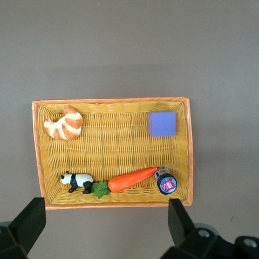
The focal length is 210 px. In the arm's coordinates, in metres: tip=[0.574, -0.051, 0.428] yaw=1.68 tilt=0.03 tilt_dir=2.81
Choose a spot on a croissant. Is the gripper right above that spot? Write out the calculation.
Croissant: at (64, 123)
Going straight down, the gripper lands at: (114, 144)
Gap right in the image ≈ -0.128 m
Gap up in the image ≈ 0.063 m
Image right, in the arm's axes = (cos(yaw), sin(yaw)) = (cos(1.68), sin(1.68)) = (-0.109, 0.994)
Image up, in the arm's axes = (-sin(yaw), cos(yaw)) = (-0.994, -0.109)
Move = gap right * image right + gap up * image up = -0.128 * (-0.109, 0.994) + 0.063 * (-0.994, -0.109) = (-0.049, -0.134) m
Target = tip + move = (0.574, -0.051) + (-0.049, -0.134) = (0.525, -0.185) m
Length of the move = sqrt((-0.049)^2 + (-0.134)^2) = 0.143 m
Lined up (within 0.02 m)? 0.143 >= 0.02, so no
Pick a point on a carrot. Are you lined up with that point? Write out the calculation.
Carrot: at (132, 179)
Going straight down, the gripper lands at: (114, 144)
Gap right in the image ≈ 0.046 m
Gap up in the image ≈ -0.093 m
Image right, in the arm's axes = (cos(yaw), sin(yaw)) = (cos(1.68), sin(1.68)) = (-0.109, 0.994)
Image up, in the arm's axes = (-sin(yaw), cos(yaw)) = (-0.994, -0.109)
Move = gap right * image right + gap up * image up = 0.046 * (-0.109, 0.994) + (-0.093) * (-0.994, -0.109) = (0.087, 0.056) m
Target = tip + move = (0.574, -0.051) + (0.087, 0.056) = (0.661, 0.005) m
Length of the move = sqrt(0.087^2 + 0.056^2) = 0.103 m
Lined up (within 0.02 m)? 0.103 >= 0.02, so no
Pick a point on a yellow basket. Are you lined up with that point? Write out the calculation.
Yellow basket: at (112, 148)
Going straight down, the gripper lands at: (114, 144)
Gap right in the image ≈ -0.007 m
Gap up in the image ≈ -0.011 m
Image right, in the arm's axes = (cos(yaw), sin(yaw)) = (cos(1.68), sin(1.68)) = (-0.109, 0.994)
Image up, in the arm's axes = (-sin(yaw), cos(yaw)) = (-0.994, -0.109)
Move = gap right * image right + gap up * image up = -0.007 * (-0.109, 0.994) + (-0.011) * (-0.994, -0.109) = (0.012, -0.006) m
Target = tip + move = (0.574, -0.051) + (0.012, -0.006) = (0.586, -0.057) m
Length of the move = sqrt(0.012^2 + (-0.006)^2) = 0.013 m
Lined up (within 0.02 m)? 0.013 < 0.02, so yes
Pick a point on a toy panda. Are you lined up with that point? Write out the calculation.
Toy panda: at (75, 180)
Going straight down, the gripper lands at: (114, 144)
Gap right in the image ≈ -0.109 m
Gap up in the image ≈ -0.093 m
Image right, in the arm's axes = (cos(yaw), sin(yaw)) = (cos(1.68), sin(1.68)) = (-0.109, 0.994)
Image up, in the arm's axes = (-sin(yaw), cos(yaw)) = (-0.994, -0.109)
Move = gap right * image right + gap up * image up = -0.109 * (-0.109, 0.994) + (-0.093) * (-0.994, -0.109) = (0.104, -0.098) m
Target = tip + move = (0.574, -0.051) + (0.104, -0.098) = (0.678, -0.149) m
Length of the move = sqrt(0.104^2 + (-0.098)^2) = 0.143 m
Lined up (within 0.02 m)? 0.143 >= 0.02, so no
